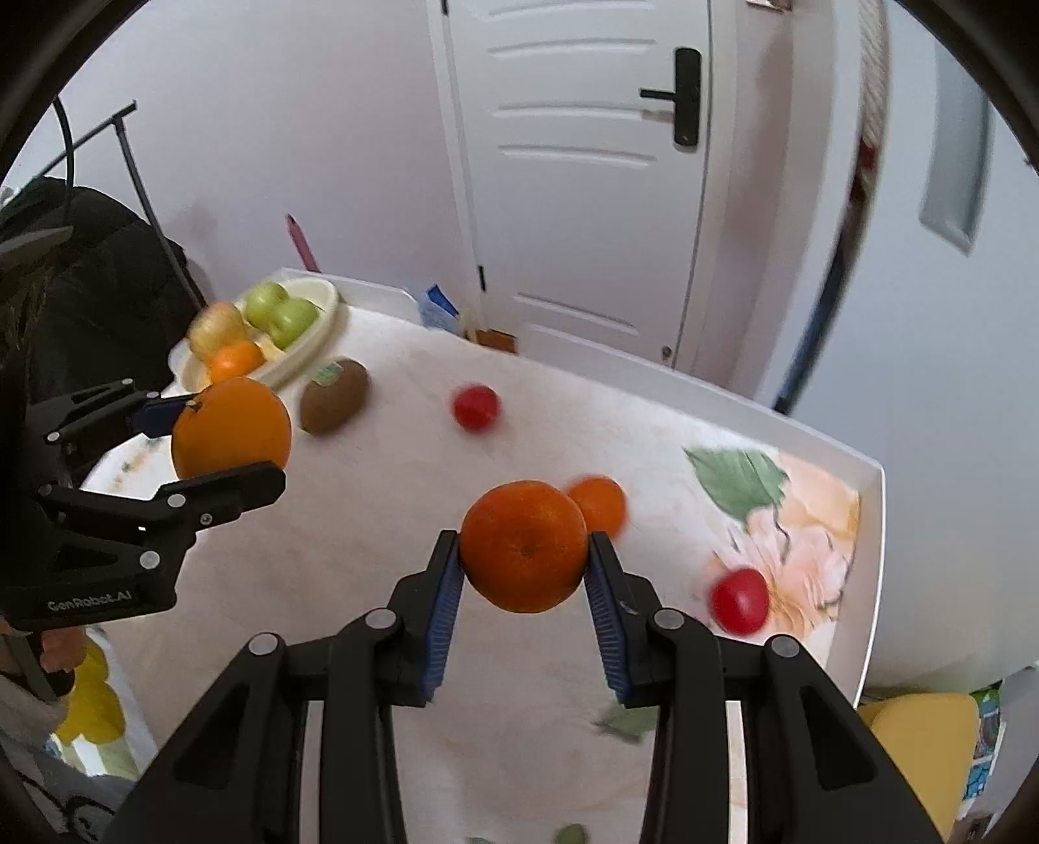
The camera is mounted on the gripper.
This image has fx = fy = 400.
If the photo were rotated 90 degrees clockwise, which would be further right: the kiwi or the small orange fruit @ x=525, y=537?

the kiwi

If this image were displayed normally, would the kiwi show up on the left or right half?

left

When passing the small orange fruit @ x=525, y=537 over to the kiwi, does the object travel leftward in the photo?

yes

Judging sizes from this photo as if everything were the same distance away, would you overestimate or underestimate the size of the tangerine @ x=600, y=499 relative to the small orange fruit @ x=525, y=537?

underestimate

